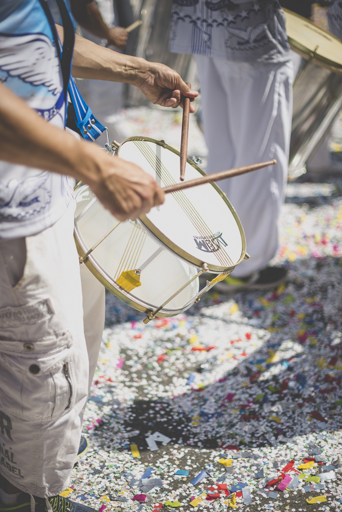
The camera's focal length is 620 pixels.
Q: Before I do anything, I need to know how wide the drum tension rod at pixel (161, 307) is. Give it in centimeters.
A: approximately 0.7 centimeters
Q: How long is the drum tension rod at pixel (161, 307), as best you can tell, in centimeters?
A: approximately 16.8 centimeters
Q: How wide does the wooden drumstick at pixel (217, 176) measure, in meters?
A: approximately 0.015 meters
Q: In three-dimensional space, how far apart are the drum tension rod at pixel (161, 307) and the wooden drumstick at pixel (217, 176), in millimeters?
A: approximately 293 millimeters
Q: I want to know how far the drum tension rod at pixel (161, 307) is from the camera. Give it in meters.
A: approximately 1.218 meters
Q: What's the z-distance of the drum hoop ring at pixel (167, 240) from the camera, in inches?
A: approximately 42.5 inches
